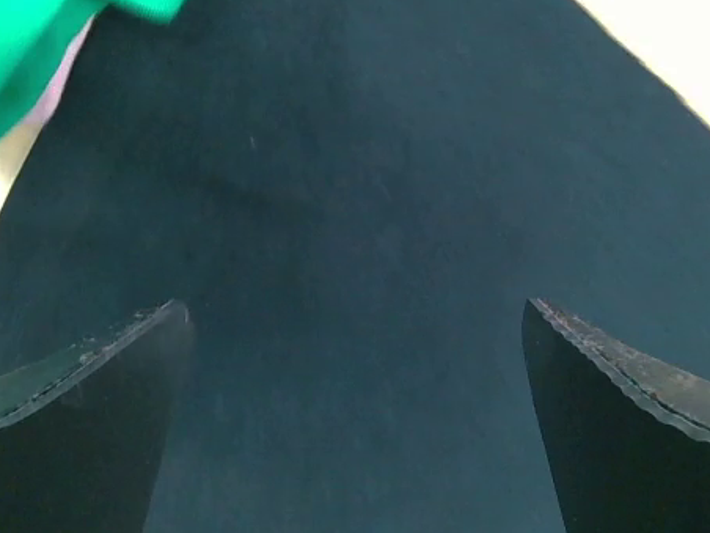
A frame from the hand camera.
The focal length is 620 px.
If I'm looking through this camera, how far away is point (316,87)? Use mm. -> 201 millimetres
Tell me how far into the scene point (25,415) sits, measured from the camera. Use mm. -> 85 millimetres
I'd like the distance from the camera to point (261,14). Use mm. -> 192 millimetres
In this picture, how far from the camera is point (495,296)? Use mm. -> 235 millimetres
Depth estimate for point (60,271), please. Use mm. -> 194 millimetres
